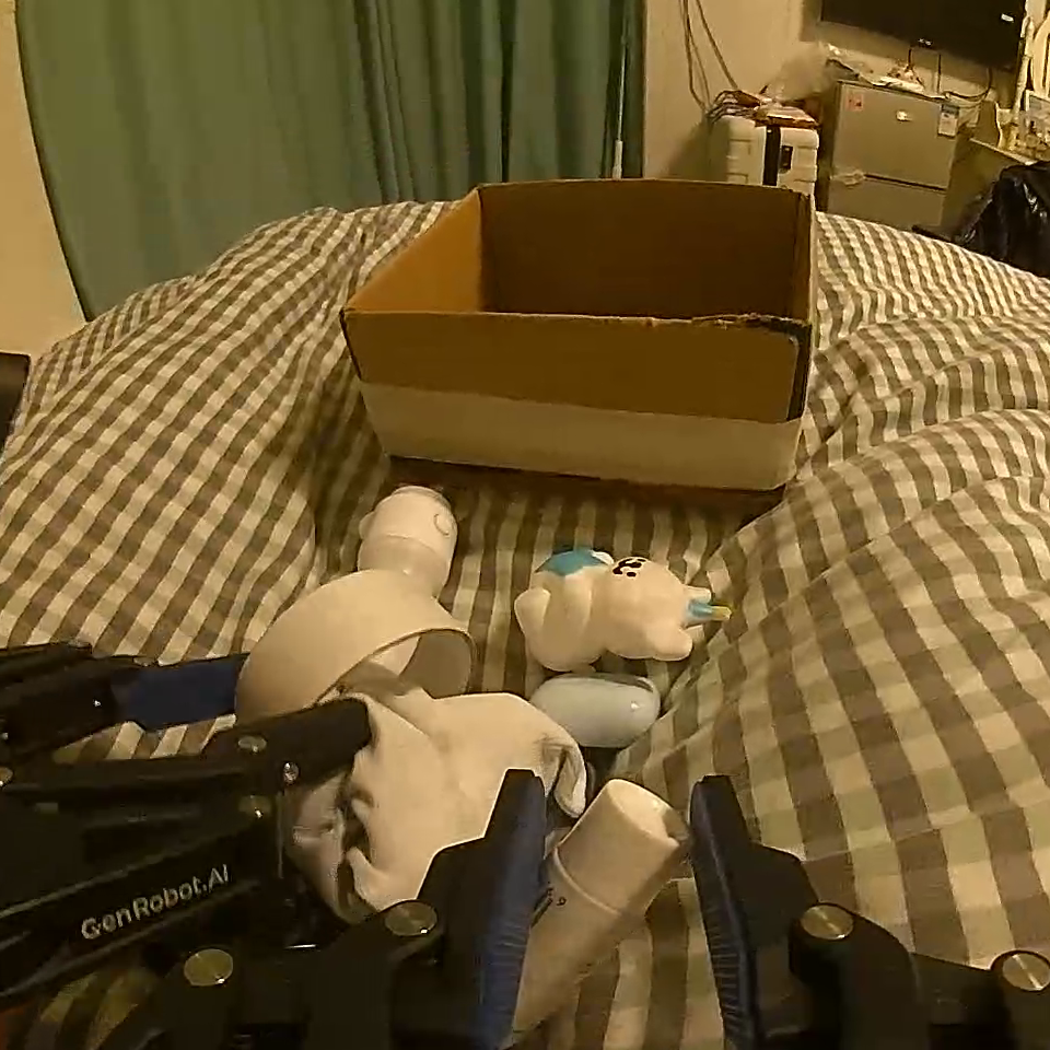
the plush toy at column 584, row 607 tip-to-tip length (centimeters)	8
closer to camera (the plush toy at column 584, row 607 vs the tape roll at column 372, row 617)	tape roll
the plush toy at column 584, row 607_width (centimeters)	4
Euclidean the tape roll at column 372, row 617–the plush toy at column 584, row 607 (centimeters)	9
